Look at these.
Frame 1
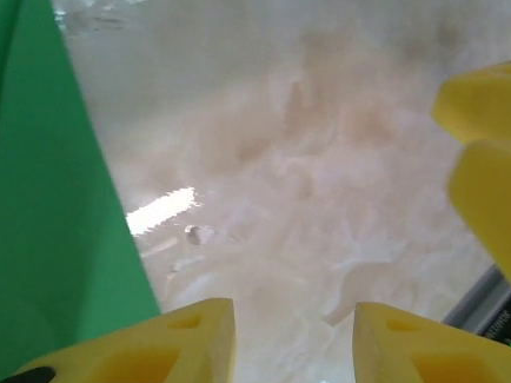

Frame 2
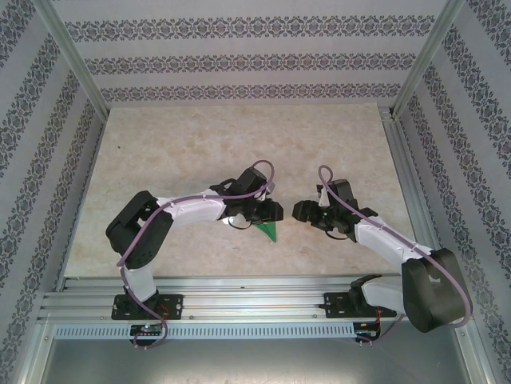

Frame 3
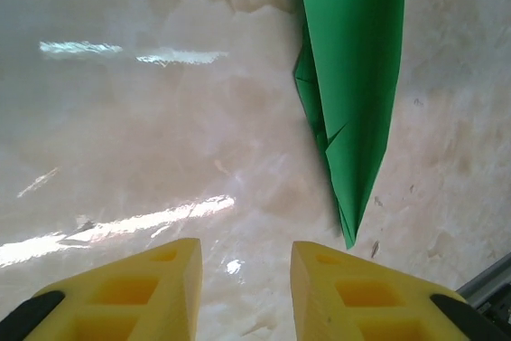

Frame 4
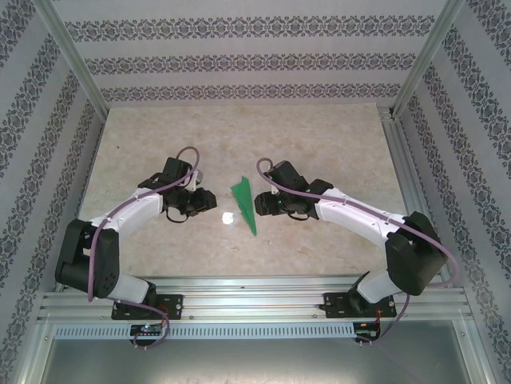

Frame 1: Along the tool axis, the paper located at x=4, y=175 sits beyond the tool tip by 24 millimeters.
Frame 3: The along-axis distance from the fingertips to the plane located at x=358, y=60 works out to 126 millimeters.
